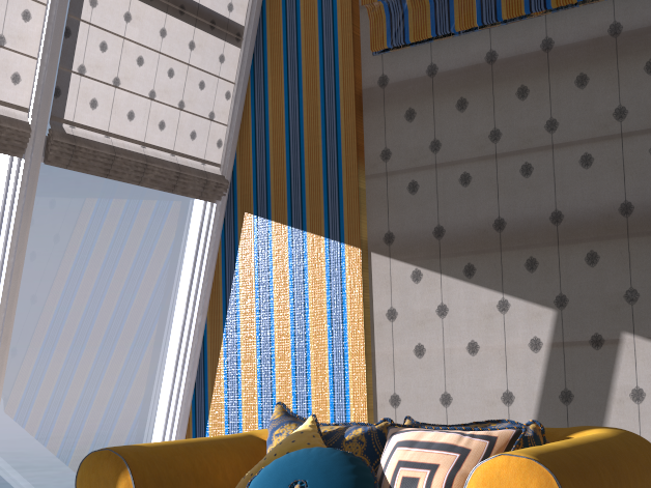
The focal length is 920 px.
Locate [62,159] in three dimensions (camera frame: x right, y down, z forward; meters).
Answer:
(-1.31, -0.42, 4.68)

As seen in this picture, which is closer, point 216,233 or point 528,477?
point 528,477

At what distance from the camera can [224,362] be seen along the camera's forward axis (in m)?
5.63

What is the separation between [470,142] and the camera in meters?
4.93

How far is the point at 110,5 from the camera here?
483 centimetres

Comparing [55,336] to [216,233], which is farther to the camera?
[55,336]

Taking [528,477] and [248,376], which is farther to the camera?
[248,376]

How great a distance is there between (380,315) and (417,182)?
76cm

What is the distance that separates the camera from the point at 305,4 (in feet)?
18.3

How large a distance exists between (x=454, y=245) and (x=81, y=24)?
7.23 ft

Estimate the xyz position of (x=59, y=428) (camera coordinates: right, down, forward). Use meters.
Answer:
(-8.14, 5.67, 28.29)

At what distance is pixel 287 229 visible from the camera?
216 inches

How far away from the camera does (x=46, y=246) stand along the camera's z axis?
28.7 metres

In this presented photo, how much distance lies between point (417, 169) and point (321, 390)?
4.46 ft

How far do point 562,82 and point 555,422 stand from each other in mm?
1722

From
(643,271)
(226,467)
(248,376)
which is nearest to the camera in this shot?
(226,467)

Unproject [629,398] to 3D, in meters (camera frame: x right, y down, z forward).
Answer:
(1.46, 0.74, 4.31)

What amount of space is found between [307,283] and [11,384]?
24306mm

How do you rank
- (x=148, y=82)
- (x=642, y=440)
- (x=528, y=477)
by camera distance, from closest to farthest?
(x=528, y=477) → (x=642, y=440) → (x=148, y=82)

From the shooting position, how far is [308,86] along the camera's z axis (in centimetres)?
552

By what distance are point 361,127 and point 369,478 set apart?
2.81 metres

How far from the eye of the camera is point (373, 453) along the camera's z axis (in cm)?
326

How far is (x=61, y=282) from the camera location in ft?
94.5
